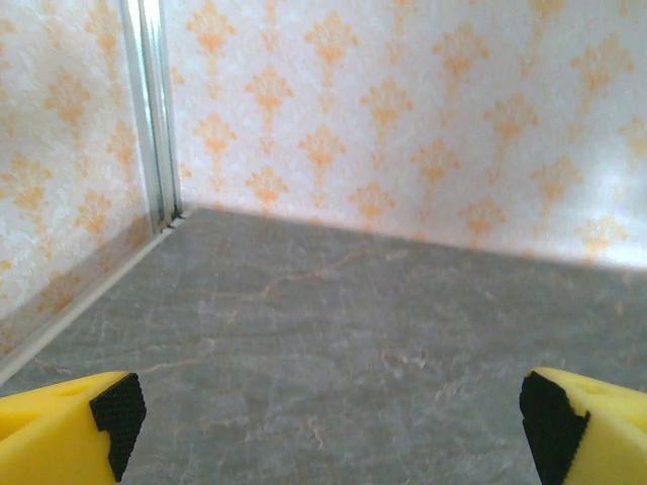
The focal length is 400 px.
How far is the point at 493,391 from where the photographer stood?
1.009 feet

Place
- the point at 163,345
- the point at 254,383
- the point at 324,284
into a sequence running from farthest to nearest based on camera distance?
1. the point at 324,284
2. the point at 163,345
3. the point at 254,383

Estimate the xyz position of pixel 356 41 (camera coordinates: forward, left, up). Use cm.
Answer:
(44.1, -4.2, 22.5)

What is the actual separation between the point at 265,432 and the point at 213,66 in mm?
416

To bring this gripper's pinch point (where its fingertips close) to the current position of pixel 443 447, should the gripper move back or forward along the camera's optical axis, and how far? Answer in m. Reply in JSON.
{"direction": "forward", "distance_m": 0.170}

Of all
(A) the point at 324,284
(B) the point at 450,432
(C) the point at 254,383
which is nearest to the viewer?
(B) the point at 450,432

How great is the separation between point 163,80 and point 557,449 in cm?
53.1

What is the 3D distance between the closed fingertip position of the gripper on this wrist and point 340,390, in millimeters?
220

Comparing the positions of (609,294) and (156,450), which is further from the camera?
(609,294)

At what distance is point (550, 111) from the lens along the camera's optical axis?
43.6 centimetres

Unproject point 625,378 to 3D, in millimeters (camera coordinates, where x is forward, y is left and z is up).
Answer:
(329, -256, -113)

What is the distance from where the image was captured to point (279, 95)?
1.585 ft

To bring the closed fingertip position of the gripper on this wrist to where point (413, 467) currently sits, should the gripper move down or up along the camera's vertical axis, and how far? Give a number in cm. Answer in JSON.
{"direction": "down", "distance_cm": 10.8}

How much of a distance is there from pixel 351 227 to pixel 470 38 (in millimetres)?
257

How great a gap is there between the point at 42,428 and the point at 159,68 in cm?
49.7

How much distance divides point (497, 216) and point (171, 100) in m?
0.440

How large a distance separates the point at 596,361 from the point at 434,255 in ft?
0.645

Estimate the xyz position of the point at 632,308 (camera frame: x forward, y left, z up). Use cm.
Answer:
(41.7, -33.2, -6.9)

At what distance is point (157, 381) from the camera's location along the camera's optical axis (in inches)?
11.59

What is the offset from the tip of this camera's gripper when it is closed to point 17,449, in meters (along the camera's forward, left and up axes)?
(-0.030, 0.050, 0.002)

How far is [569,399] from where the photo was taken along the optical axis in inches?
2.88

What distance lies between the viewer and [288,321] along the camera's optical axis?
0.362m

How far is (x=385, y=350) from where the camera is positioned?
1.114ft

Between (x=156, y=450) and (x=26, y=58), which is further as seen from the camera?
(x=26, y=58)

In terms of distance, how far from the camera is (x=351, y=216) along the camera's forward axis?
1.765 ft

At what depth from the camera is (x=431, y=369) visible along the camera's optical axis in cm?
32.4

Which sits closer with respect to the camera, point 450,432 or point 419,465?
point 419,465
